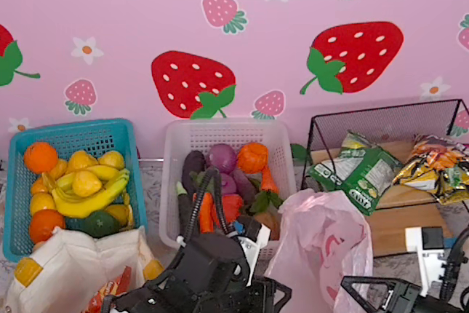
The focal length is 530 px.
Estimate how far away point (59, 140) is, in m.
1.190
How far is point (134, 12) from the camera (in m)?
0.990
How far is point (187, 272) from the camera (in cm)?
62.2
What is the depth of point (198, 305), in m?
0.616
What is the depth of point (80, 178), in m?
1.092
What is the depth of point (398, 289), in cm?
68.4
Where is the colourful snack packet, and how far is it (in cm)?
(451, 170), 92.3 cm
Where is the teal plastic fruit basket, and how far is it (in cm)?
(100, 137), 120.7 cm
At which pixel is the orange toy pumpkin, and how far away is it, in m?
(253, 157), 1.167 m
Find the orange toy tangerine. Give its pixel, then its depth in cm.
(41, 157), 114.8 cm
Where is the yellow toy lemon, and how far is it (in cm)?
(86, 184), 108.5 cm
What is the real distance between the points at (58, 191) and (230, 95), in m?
0.417
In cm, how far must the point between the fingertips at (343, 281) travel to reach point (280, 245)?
10.1
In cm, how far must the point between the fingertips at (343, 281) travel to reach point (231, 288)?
16.1
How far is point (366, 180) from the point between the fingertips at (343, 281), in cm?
26.5
